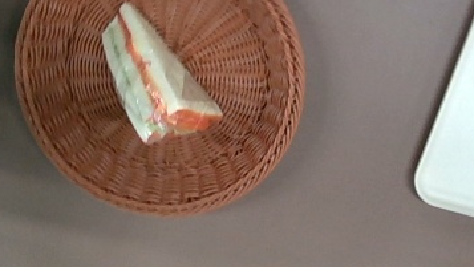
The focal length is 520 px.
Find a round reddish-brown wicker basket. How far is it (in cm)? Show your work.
Location: (213, 5)
Endpoints: (16, 71), (303, 71)
Span in the image = 303 - 16 = 287 px
Physical span ≈ 29.0 cm
Distance = focal length * physical span / span in the image = 520 * 29.0 / 287 = 52.5 cm
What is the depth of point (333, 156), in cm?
58.8
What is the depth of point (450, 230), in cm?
60.7
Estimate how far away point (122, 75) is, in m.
0.484
